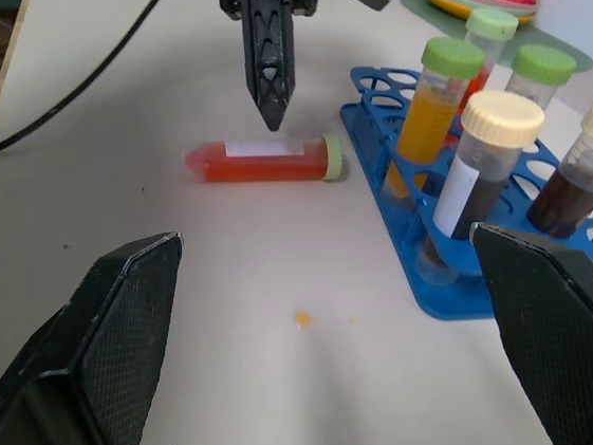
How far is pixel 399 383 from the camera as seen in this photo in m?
0.211

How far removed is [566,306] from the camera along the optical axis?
68 millimetres

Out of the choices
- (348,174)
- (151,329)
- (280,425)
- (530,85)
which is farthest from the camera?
(348,174)

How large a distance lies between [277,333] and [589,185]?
180 millimetres

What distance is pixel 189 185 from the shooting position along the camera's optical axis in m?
0.297

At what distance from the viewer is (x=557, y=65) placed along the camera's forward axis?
24.2cm

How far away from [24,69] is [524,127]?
16.73 inches

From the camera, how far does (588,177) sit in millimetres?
215

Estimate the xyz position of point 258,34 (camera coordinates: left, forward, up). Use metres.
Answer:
(0.021, 0.235, 0.107)

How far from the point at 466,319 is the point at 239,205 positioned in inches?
6.33

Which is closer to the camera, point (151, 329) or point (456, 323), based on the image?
point (151, 329)

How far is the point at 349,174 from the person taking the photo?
33.4 cm

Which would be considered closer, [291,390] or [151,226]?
[291,390]

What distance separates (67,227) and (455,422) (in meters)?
0.241

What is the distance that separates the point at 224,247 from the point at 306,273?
53 millimetres

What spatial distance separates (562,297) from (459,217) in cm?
15.5

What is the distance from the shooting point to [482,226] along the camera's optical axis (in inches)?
3.82

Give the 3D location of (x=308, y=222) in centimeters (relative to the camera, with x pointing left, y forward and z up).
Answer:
(-0.8, 28.8, 0.0)

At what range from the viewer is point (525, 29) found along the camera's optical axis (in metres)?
0.707

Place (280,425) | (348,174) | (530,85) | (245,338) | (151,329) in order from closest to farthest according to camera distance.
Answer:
(151,329) < (280,425) < (245,338) < (530,85) < (348,174)

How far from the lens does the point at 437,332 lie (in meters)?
0.237

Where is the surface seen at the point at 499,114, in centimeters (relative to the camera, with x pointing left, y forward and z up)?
(-8.8, 18.1, 4.7)

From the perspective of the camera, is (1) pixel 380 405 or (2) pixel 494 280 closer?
(2) pixel 494 280
